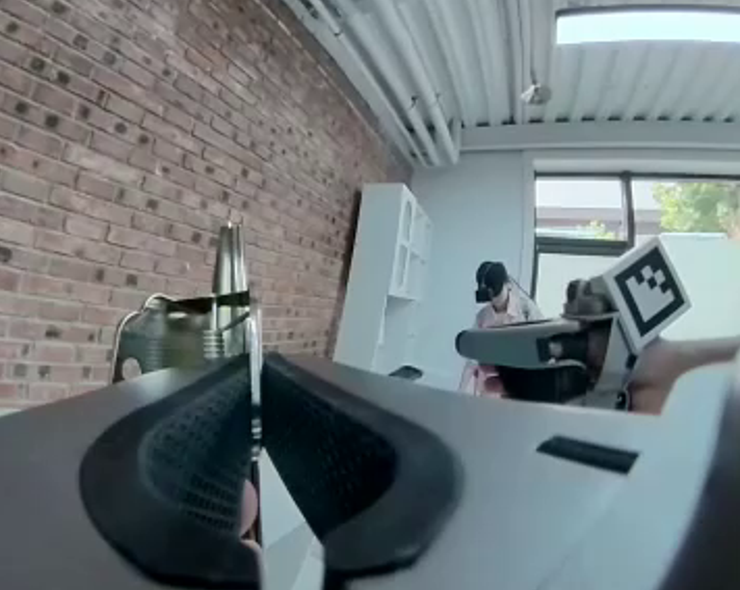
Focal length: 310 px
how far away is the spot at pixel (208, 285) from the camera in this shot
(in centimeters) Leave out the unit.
101.0
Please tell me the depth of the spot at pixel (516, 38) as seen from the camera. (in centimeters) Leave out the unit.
165.0
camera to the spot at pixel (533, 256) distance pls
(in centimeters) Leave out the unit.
281.6
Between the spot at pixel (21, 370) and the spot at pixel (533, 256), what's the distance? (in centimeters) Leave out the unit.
328.0
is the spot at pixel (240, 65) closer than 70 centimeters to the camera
No
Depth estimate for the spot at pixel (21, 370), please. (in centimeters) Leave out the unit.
48.2
